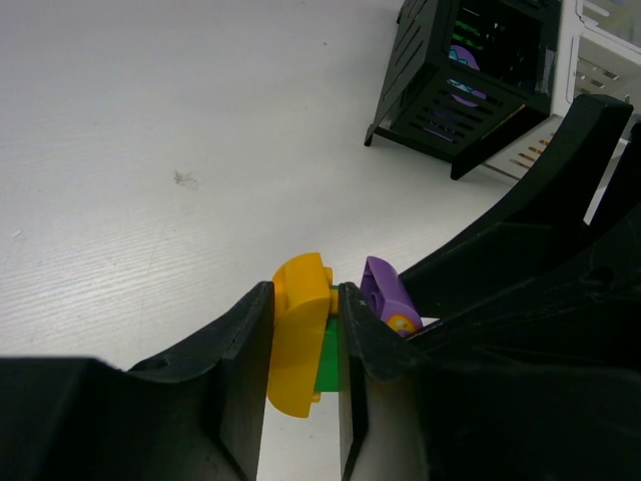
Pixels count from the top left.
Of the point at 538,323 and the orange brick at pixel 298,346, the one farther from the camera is the orange brick at pixel 298,346.
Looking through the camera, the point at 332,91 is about 40.3 cm away.
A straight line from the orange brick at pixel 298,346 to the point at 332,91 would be 32.6 cm long.
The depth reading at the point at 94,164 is 33.1 cm.
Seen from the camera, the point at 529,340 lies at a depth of 11.9 cm.
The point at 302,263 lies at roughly 15.5 cm from the camera.
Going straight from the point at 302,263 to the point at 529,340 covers 8.2 cm.
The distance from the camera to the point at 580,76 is 35.6 cm.
